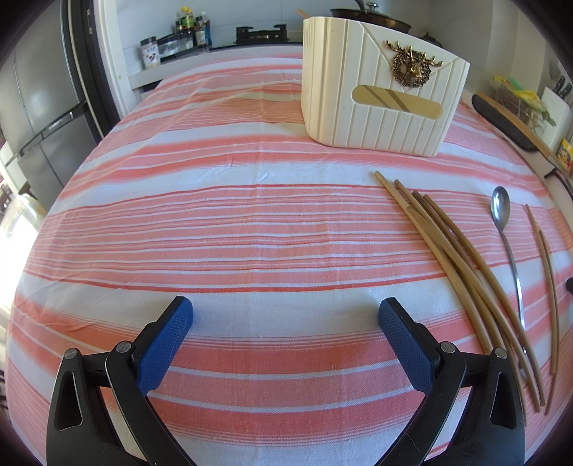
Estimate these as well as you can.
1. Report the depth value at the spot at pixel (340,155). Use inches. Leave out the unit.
7
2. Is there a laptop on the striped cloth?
No, there isn't.
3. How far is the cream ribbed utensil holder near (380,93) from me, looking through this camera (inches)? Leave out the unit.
6
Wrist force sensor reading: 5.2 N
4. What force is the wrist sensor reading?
The wrist sensor is reading 5.2 N.
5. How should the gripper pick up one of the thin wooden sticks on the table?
Close the fingers gently across the stick's narrow width near its middle, so it doesn't snap or roll away.
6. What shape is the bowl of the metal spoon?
Oval
